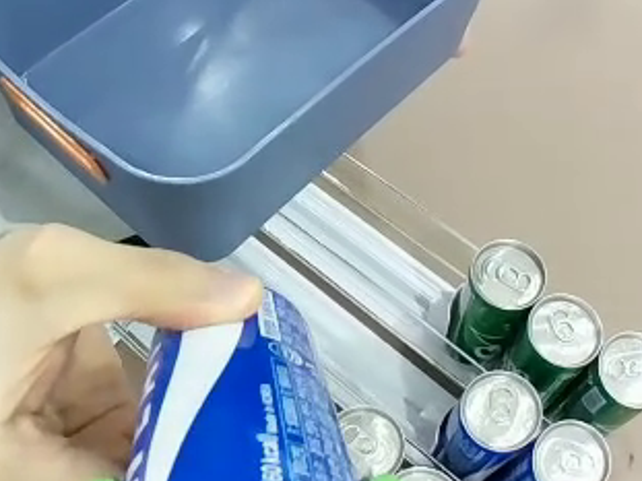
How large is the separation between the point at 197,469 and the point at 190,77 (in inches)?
14.00

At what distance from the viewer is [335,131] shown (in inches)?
15.21

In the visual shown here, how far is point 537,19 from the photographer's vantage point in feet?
2.586

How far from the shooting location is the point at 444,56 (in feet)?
1.472

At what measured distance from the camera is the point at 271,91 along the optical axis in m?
0.440

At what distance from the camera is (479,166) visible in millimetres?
694

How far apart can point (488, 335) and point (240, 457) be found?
1.375 feet

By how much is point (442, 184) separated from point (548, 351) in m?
0.258

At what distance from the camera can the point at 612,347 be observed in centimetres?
45.8

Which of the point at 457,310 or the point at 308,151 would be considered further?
the point at 457,310

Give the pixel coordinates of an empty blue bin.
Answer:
(228, 29)

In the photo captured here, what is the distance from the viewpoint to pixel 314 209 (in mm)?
665

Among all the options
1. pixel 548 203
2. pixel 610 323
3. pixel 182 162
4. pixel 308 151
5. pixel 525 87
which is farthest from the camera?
pixel 525 87

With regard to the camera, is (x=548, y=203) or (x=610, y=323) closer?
(x=610, y=323)

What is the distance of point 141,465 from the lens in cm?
12.9

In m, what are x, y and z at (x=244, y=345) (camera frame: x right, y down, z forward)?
(-0.017, 0.023, 0.164)

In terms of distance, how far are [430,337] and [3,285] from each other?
0.445m

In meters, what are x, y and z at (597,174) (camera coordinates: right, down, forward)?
(0.270, -0.066, 0.691)
